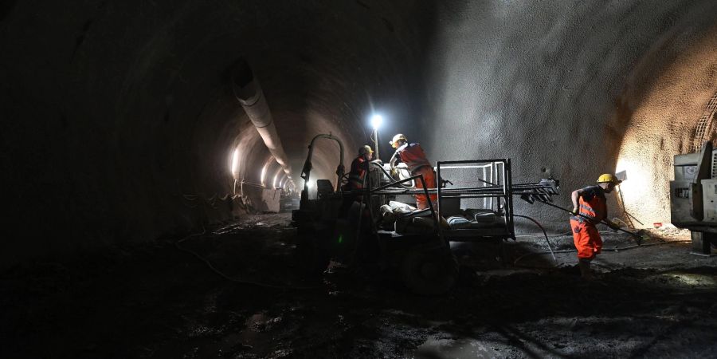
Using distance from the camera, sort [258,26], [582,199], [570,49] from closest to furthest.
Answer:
[582,199] → [570,49] → [258,26]

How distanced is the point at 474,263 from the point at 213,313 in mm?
3847

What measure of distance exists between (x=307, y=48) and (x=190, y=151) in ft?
15.3

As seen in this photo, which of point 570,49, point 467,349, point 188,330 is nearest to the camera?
point 467,349

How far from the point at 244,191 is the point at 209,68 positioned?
9.34 metres

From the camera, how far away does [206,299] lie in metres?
4.15

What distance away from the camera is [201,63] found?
858cm

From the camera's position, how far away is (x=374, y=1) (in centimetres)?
704

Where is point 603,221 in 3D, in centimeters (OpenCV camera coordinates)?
(314, 54, 458)

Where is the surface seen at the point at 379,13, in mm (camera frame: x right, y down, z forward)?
(431, -3377, 7293)

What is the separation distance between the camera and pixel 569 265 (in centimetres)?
507

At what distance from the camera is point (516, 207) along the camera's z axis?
21.5ft

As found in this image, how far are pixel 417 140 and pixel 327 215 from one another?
393cm

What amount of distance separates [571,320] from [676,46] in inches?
207

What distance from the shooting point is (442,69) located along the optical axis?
7293 millimetres

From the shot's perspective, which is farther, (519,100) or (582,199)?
(519,100)

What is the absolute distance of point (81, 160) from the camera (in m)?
5.82

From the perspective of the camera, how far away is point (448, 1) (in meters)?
6.43

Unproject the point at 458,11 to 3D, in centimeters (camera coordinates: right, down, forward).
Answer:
(181, -303, 646)

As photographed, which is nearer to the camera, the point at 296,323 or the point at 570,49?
the point at 296,323

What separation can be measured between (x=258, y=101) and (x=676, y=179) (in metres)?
10.1

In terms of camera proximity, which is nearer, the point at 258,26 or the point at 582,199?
the point at 582,199

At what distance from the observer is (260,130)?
14203mm
